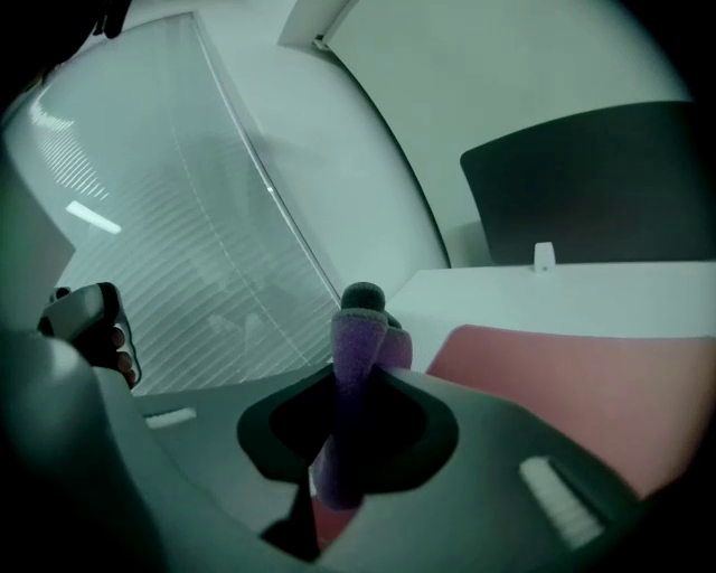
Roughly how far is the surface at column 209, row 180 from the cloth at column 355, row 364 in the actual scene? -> I get 44.6 centimetres.
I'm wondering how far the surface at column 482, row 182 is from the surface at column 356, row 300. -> About 33.2 centimetres apart.
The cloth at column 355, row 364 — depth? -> About 9.0 centimetres from the camera.
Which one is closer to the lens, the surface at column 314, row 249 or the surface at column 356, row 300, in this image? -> That would be the surface at column 356, row 300.
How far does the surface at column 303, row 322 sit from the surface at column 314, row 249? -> Looks like 17.5 centimetres.
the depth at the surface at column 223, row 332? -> It's 29.1 centimetres away.
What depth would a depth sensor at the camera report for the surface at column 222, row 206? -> Somewhere near 28.6 centimetres.
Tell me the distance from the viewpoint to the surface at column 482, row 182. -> Roughly 24.1 centimetres from the viewpoint.
